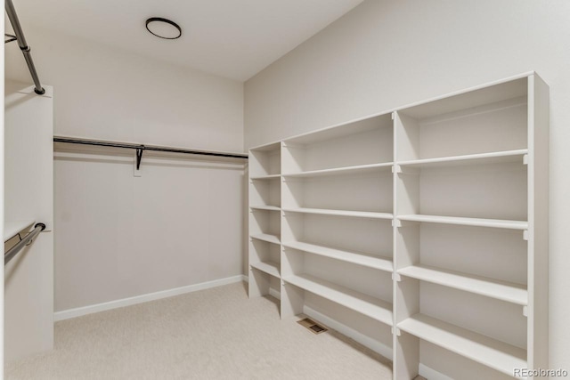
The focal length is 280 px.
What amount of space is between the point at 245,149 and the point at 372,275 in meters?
2.29

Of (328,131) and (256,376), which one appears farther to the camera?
(328,131)

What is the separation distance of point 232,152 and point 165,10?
5.38 ft

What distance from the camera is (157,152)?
3074 mm

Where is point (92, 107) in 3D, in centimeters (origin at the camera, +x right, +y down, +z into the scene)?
(-188, -81, 275)

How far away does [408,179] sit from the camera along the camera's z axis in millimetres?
1759

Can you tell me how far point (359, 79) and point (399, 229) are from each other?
1.24m

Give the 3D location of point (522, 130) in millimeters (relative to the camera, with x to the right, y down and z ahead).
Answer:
(1208, -304, 1432)

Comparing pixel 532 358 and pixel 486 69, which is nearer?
pixel 532 358

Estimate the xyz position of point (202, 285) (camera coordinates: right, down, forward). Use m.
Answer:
(-0.98, 1.14, 3.35)

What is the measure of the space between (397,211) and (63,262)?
292 centimetres

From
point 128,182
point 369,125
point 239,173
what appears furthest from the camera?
point 239,173

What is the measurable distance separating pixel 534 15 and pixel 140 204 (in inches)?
132

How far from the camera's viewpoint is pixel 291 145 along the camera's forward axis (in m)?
2.63

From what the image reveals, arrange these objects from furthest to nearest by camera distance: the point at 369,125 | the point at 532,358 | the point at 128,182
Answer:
the point at 128,182 → the point at 369,125 → the point at 532,358

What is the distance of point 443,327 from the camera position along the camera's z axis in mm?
1615

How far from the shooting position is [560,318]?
4.26 feet

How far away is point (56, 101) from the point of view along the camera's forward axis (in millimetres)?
2594

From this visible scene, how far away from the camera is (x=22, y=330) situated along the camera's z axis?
202 cm

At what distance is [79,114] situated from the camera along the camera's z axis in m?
2.69

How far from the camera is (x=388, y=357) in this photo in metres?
1.97

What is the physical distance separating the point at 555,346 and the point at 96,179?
3526 millimetres

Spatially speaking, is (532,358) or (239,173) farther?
(239,173)
